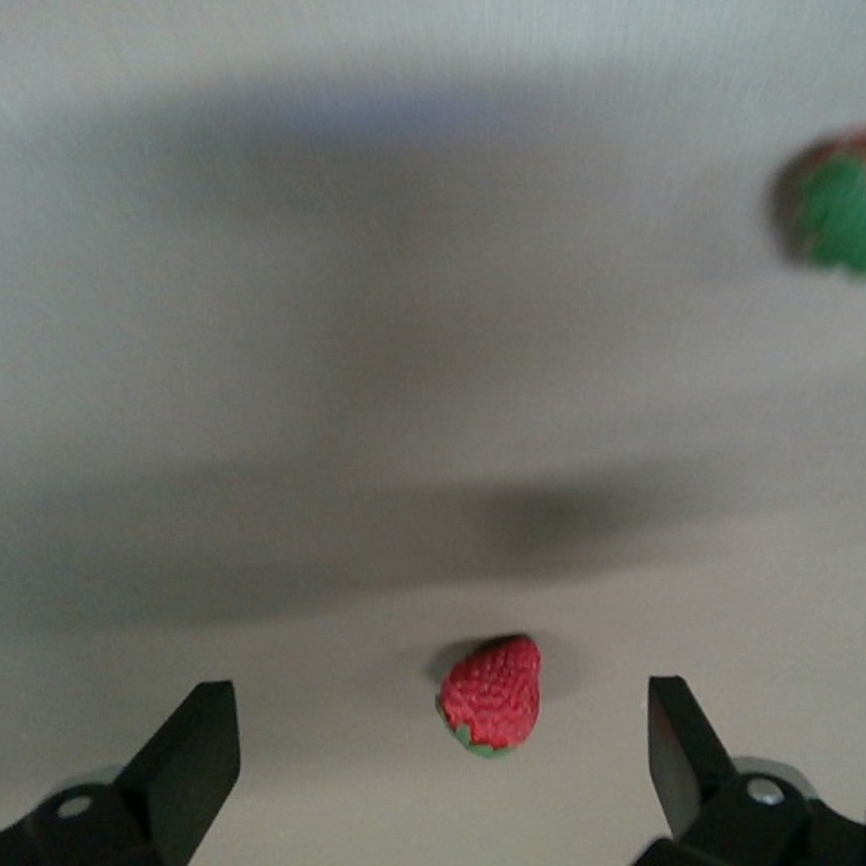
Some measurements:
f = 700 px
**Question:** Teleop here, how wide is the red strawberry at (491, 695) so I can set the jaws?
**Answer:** 3.5 cm

